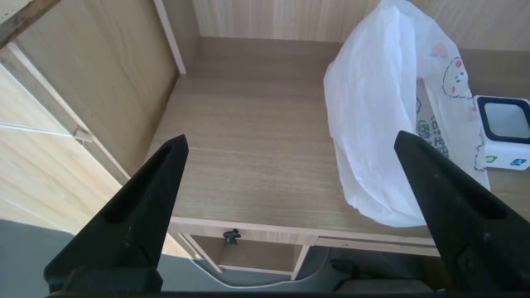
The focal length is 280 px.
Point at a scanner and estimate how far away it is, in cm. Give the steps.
Location: (505, 124)
Edge pixels: (501, 97), (501, 168)
Size in pixels = 168 - 97 = 71 px
Real size ≈ 12.3 cm
Depth = focal length * real size / size in pixels = 280 * 12.3 / 71 = 48.5 cm
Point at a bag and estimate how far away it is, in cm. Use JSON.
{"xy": [389, 124], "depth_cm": 34.8}
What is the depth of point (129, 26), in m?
0.445
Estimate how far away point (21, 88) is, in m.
0.312
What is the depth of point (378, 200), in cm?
38.3
